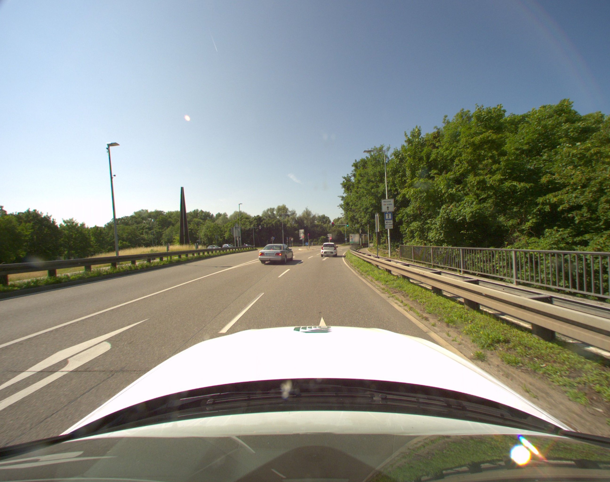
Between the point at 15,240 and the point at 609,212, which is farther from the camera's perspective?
the point at 15,240

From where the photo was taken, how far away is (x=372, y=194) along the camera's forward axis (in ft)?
69.9

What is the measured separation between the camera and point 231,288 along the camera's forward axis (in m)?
7.86

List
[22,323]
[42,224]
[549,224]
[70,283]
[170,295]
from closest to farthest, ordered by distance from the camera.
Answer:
1. [22,323]
2. [170,295]
3. [70,283]
4. [549,224]
5. [42,224]

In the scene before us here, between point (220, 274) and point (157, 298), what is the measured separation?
493 cm

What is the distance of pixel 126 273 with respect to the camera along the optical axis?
10797mm

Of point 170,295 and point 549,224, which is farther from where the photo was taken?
point 549,224

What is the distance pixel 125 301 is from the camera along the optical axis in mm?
6204

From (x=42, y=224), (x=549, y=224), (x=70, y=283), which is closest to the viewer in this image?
(x=70, y=283)

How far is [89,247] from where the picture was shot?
74512 millimetres

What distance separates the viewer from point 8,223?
46184 mm

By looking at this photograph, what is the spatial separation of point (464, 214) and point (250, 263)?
45.3 feet

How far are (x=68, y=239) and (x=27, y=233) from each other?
19803 millimetres

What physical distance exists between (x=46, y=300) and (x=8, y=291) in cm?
138

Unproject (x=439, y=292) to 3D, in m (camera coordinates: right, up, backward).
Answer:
(3.18, -1.27, -5.59)

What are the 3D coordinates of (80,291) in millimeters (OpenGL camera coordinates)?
(-7462, -1670, -7448)

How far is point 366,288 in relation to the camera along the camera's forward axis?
754 centimetres

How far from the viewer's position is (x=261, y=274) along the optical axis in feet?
36.6

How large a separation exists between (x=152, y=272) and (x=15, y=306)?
6.68 meters

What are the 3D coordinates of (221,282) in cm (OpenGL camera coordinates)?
(-352, -169, -918)

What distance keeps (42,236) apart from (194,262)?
69.0 m

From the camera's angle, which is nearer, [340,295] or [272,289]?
[340,295]

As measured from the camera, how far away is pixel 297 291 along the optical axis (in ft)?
23.9
